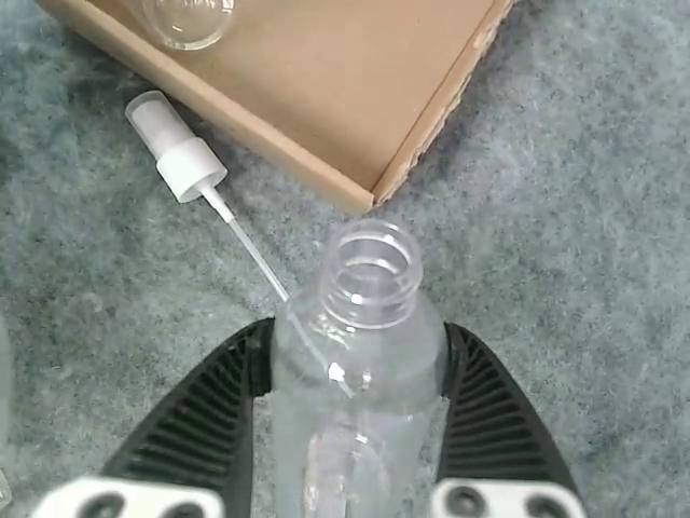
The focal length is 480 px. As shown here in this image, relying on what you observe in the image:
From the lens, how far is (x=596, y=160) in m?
0.224

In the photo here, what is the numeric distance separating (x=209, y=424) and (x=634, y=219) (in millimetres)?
212

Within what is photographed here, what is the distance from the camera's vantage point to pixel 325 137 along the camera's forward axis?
211 millimetres

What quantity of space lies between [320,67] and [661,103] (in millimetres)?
159

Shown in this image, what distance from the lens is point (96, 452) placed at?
0.204 m

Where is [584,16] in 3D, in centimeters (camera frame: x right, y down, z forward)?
(10.6, -11.2, 22.5)

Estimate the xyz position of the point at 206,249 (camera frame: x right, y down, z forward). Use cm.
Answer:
(-6.4, -0.4, 20.9)

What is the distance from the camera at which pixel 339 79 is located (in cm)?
21.3

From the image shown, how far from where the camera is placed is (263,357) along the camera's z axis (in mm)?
121

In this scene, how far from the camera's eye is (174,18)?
20.5 centimetres

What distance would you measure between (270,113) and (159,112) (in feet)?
0.145

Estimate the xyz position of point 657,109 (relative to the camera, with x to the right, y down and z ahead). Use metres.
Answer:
(0.140, -0.070, 0.227)

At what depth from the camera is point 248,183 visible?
0.692ft

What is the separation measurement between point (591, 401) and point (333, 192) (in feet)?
0.505

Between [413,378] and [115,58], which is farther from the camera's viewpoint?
[115,58]

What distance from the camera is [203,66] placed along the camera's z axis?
0.678 feet

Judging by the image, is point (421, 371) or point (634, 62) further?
point (634, 62)

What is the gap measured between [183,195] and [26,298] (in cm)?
8.0

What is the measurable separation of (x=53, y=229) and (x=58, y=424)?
0.081 m

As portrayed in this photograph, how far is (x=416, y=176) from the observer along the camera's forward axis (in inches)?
8.55
